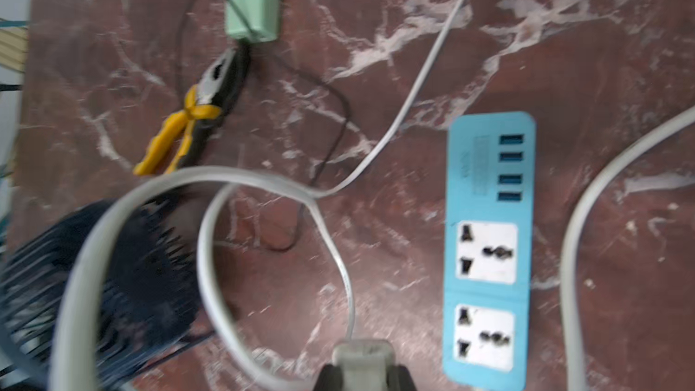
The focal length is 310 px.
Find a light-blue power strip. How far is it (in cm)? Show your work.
Pixel: (490, 194)
Edge pixels: (445, 251), (530, 253)
Size in the image = √((530 - 445)² + (253 - 251)²) = 85 px
True size ≈ 4.9 cm
Depth = focal length × true size / size in the image = 310 × 4.9 / 85 = 17.9 cm
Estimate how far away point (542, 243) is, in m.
0.207
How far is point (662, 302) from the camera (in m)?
0.184
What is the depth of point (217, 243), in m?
0.321
